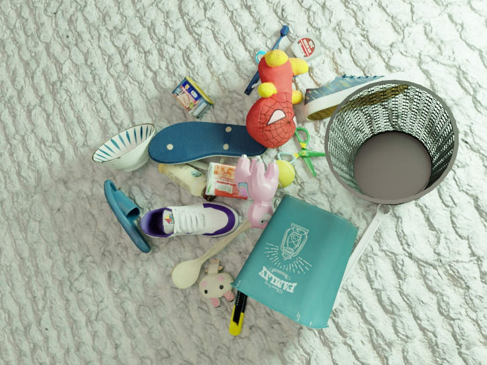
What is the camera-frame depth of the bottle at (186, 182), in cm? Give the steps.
Opposite edges: (159, 163), (213, 199)
Physical size across the view ≈ 16.0 cm
Size in pixels = √((213 - 159)² + (199 - 163)²) = 65 px
Focal length ≈ 470 px
Distance = focal length · physical size / size in pixels = 470 · 16.0 / 65 = 115.7 cm
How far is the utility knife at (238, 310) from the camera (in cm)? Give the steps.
Opposite edges: (242, 292), (234, 336)
Physical size across the view ≈ 10.5 cm
Size in pixels = √((242 - 234)² + (336 - 292)²) = 45 px
Distance = focal length · physical size / size in pixels = 470 · 10.5 / 45 = 109.7 cm
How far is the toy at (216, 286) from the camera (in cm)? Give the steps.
Opposite edges: (216, 259), (216, 307)
Physical size across the view ≈ 11.5 cm
Size in pixels = 307 - 259 = 48 px
Distance = focal length · physical size / size in pixels = 470 · 11.5 / 48 = 112.6 cm
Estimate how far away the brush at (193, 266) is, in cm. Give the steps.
Opposite edges: (179, 288), (247, 219)
Physical size across the view ≈ 22.9 cm
Size in pixels = √((247 - 179)² + (288 - 219)²) = 97 px
Distance = focal length · physical size / size in pixels = 470 · 22.9 / 97 = 111.0 cm
